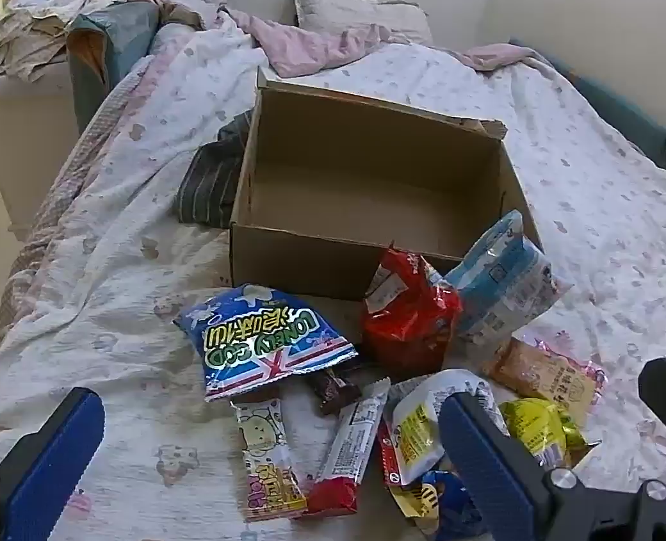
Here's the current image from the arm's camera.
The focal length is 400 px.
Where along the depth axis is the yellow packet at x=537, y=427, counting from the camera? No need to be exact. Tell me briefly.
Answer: Depth: 22 cm.
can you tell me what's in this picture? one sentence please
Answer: an empty open cardboard box sits on a bed with a pale printed cover, with a bunch of colourful snack packets in front of it and gripper fingers at the edges.
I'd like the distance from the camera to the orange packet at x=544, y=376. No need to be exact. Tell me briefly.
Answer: It's 31 cm away.
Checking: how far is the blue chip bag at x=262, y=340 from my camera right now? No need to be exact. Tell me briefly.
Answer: It's about 26 cm away.
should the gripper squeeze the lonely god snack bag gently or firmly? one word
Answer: gently
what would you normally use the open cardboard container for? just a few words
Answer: holding or shipping things
